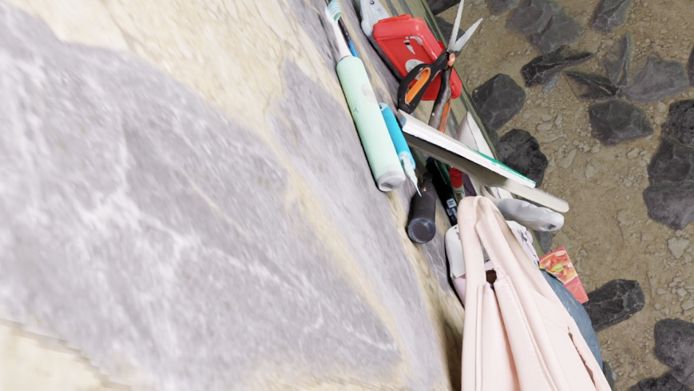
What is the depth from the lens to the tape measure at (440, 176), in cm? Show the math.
Edges: (433, 158), (448, 191)
Physical span across the view ≈ 5.0 cm
Span in pixels = sqrt((448 - 433)^2 + (191 - 158)^2) = 36 px
Focal length ≈ 730 px
Depth = focal length * physical span / span in pixels = 730 * 5.0 / 36 = 101.4 cm
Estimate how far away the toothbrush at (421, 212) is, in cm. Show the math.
Edges: (426, 170), (424, 244)
Physical span across the view ≈ 7.6 cm
Span in pixels = sqrt((426 - 424)^2 + (244 - 170)^2) = 74 px
Depth = focal length * physical span / span in pixels = 730 * 7.6 / 74 = 75.0 cm
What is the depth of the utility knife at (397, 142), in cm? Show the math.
Edges: (384, 103), (419, 192)
Physical span across the view ≈ 9.2 cm
Span in pixels = sqrt((419 - 384)^2 + (192 - 103)^2) = 96 px
Depth = focal length * physical span / span in pixels = 730 * 9.2 / 96 = 70.0 cm
